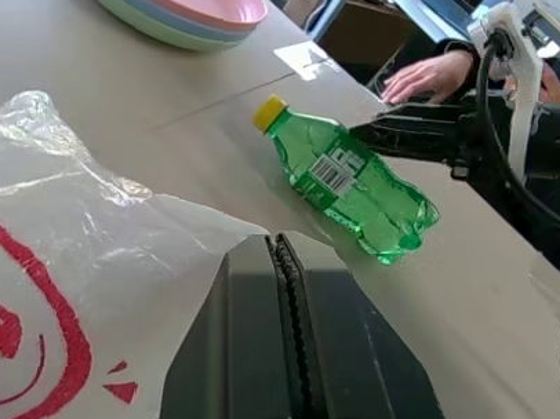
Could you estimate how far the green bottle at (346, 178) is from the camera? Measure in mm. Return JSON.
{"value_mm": 398}

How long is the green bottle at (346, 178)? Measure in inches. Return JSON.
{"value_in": 6.4}

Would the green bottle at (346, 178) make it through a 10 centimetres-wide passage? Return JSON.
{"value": true}

